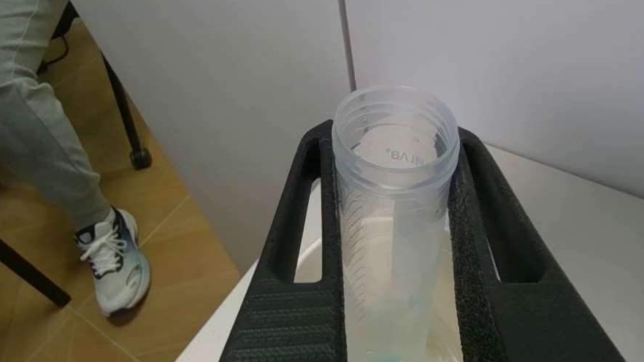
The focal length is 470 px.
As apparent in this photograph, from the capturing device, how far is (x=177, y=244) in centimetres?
131.5

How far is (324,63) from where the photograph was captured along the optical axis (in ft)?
1.245

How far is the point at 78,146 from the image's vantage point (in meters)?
1.122

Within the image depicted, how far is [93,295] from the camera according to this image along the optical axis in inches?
49.67

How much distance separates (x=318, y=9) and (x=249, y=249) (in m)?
0.729

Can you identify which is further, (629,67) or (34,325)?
(34,325)

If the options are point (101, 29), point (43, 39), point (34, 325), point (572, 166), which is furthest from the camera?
point (34, 325)

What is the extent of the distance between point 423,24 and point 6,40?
99.6 centimetres

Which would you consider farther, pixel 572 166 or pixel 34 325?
pixel 34 325

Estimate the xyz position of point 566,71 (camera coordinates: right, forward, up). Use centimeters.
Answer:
(13.6, 24.9, 6.1)

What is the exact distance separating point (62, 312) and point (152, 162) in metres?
0.494

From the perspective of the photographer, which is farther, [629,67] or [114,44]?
[114,44]

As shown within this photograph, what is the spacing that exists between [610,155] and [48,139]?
107.0 cm

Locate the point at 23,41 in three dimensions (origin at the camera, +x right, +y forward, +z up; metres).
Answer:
(-0.625, 1.004, 0.293)

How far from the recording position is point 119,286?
1185mm

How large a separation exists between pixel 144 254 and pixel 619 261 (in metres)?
1.243

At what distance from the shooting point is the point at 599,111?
0.840ft

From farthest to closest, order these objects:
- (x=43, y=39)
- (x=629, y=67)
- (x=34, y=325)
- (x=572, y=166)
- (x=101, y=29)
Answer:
1. (x=34, y=325)
2. (x=43, y=39)
3. (x=101, y=29)
4. (x=572, y=166)
5. (x=629, y=67)

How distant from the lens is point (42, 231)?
56.44 inches

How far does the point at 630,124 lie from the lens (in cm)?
25.0

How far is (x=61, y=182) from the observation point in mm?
1099

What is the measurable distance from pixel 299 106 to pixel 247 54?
0.070 meters

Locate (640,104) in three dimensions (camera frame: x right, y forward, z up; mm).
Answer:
(170, 238, 40)
